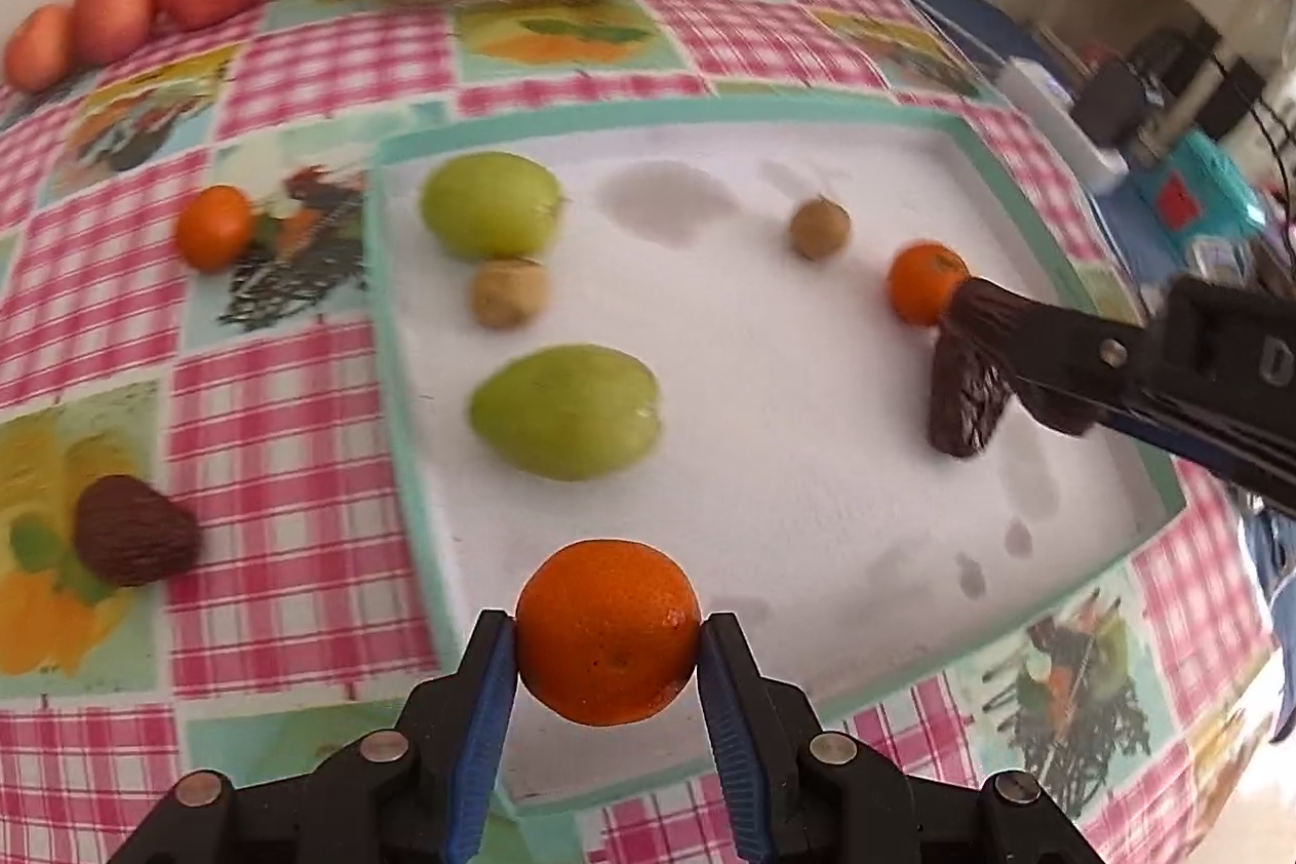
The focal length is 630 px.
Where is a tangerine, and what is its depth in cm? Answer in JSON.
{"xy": [607, 630], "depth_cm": 11.3}
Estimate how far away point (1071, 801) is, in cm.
16.0
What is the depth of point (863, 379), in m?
0.218
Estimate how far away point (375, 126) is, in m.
0.246
